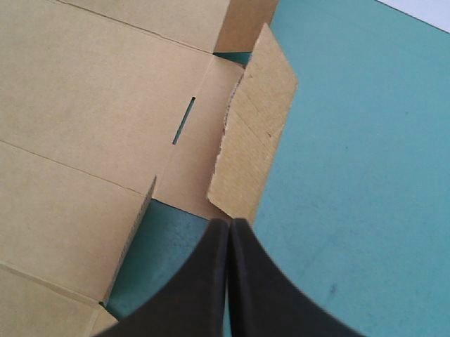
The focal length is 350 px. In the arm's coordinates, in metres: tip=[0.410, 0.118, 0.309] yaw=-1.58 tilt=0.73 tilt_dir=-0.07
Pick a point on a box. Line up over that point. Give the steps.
Box: pixel (116, 91)
Spot straight below the gripper: (210, 269)
Error right in the picture ≈ -0.109 m
Error up in the picture ≈ 0.181 m
Picture right, in the arm's axes = (cos(yaw), sin(yaw)) = (cos(-1.58), sin(-1.58)) = (-0.009, -1.000)
Picture up, in the arm's axes = (-sin(yaw), cos(yaw)) = (1.000, -0.009)
Move = error right × picture right + error up × picture up = -0.109 × (-0.009, -1.000) + 0.181 × (1.000, -0.009) = (0.182, 0.107) m
Goal = tip + move = (0.410, 0.118) + (0.182, 0.107) = (0.592, 0.225) m
Distance to move = √(0.182² + 0.107²) = 0.211 m
Lined up to begin with (within 0.02 m)? 0.211 ≥ 0.02, so no
